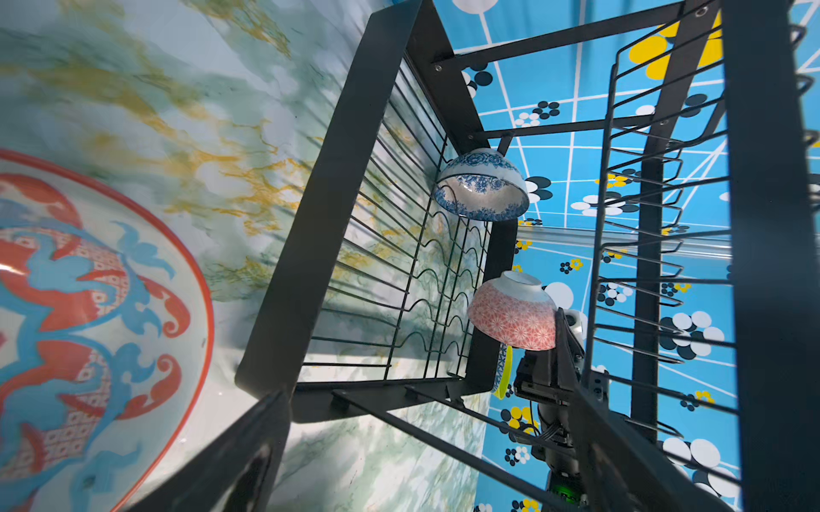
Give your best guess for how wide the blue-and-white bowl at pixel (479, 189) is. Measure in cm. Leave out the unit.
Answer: 10.5
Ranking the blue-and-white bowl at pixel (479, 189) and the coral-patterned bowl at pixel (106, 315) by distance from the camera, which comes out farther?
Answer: blue-and-white bowl
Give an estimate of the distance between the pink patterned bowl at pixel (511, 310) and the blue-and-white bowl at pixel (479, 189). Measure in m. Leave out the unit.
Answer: 0.150
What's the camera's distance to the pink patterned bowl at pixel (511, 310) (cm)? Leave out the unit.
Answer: 33.4
